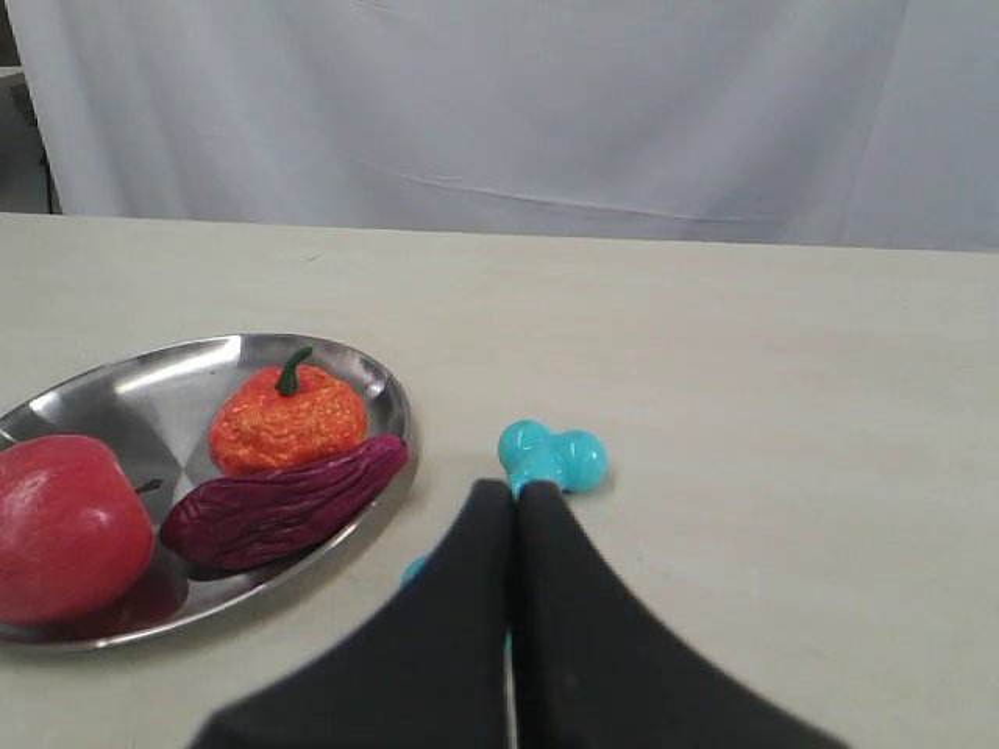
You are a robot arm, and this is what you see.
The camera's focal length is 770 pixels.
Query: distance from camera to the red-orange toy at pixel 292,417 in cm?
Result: 39.4cm
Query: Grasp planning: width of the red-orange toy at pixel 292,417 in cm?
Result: 7.8cm
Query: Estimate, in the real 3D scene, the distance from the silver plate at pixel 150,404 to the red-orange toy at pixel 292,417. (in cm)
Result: 16.0cm
